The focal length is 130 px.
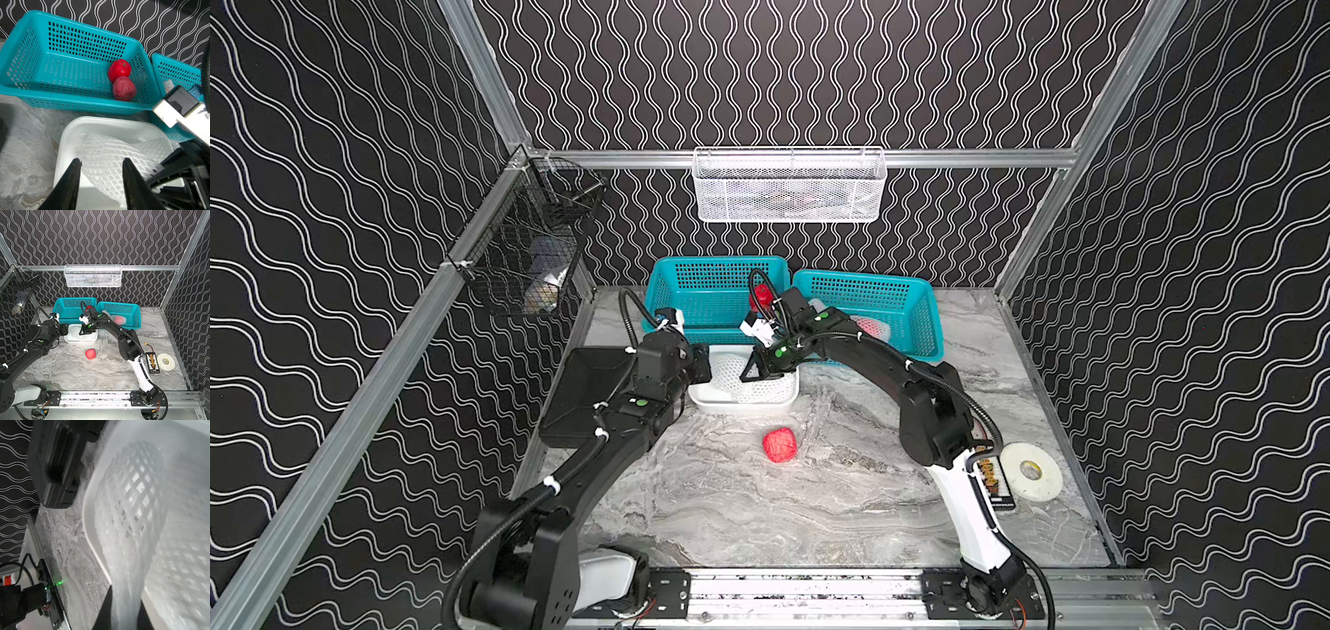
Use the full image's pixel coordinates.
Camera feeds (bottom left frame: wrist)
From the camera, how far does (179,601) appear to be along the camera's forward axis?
0.15 metres

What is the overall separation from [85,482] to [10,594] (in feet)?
1.07

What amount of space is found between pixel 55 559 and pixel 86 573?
15.4 centimetres

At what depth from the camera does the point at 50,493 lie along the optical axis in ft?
0.94

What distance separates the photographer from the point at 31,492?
533 millimetres

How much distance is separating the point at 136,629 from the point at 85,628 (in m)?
0.31

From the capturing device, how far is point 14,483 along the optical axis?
48.5 centimetres

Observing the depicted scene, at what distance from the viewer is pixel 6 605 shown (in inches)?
14.46

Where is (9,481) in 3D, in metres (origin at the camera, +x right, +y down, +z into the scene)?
(-0.305, -0.134, 0.475)

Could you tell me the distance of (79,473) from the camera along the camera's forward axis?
0.30 metres

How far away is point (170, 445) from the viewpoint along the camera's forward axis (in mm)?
143

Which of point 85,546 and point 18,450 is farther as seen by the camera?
point 18,450

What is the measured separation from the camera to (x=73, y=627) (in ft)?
1.17

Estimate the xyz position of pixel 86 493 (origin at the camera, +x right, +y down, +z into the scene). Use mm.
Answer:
(-24, -43, 194)

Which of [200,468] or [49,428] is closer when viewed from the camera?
[200,468]

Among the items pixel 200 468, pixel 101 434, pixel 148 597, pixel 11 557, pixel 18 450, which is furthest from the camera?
pixel 11 557

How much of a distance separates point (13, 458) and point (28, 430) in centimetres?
9.2
